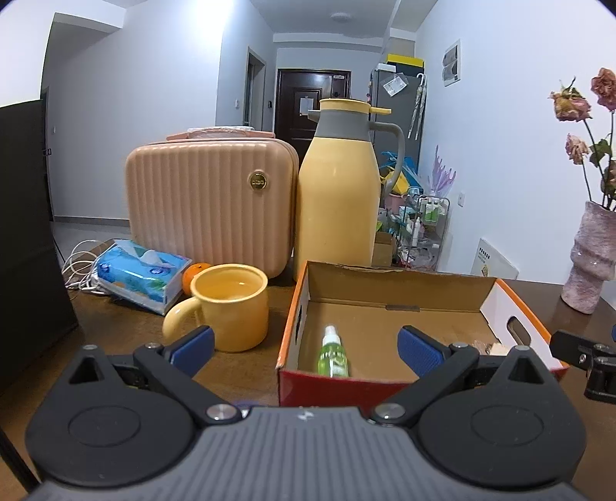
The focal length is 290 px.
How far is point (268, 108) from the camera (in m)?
3.989
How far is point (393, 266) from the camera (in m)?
2.299
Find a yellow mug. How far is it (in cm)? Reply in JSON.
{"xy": [227, 308], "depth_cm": 30.5}
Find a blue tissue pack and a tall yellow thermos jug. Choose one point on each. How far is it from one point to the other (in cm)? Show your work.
Blue tissue pack: pixel (143, 274), depth ~ 36.6 cm
Tall yellow thermos jug: pixel (339, 193), depth ~ 41.8 cm
Offset in the image plane ~ 30.8 cm
Depth offset = 41.8 - 36.6 = 5.2 cm
Distance = sqrt(offset in the image plane**2 + depth offset**2) = sqrt(30.8**2 + 5.2**2) = 31.2 cm
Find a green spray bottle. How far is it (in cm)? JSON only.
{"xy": [333, 353], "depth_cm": 30.1}
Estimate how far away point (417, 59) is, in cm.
239.7
